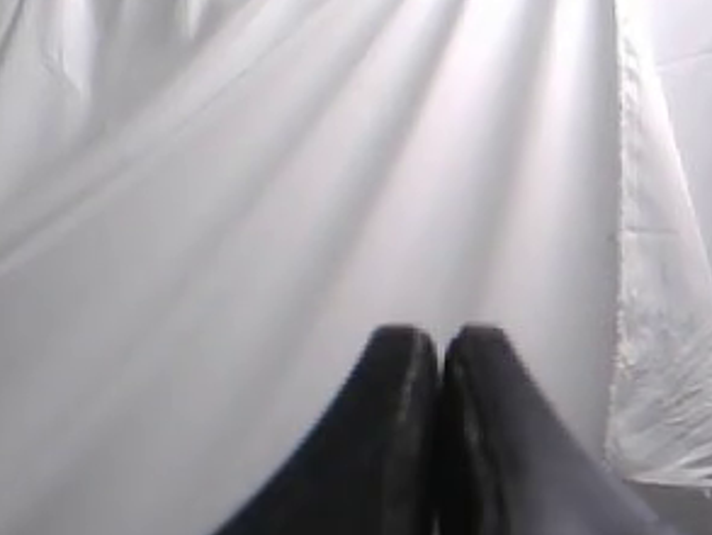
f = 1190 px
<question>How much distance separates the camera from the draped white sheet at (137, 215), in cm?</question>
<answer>approx. 131 cm</answer>
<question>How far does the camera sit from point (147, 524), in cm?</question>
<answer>approx. 127 cm</answer>
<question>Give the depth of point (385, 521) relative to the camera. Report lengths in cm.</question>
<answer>approx. 8 cm</answer>
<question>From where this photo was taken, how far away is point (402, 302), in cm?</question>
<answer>approx. 125 cm</answer>
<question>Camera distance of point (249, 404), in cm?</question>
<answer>approx. 126 cm</answer>
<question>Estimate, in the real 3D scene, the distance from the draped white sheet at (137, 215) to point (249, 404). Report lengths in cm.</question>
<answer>approx. 24 cm</answer>
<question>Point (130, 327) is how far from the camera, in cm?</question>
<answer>approx. 130 cm</answer>
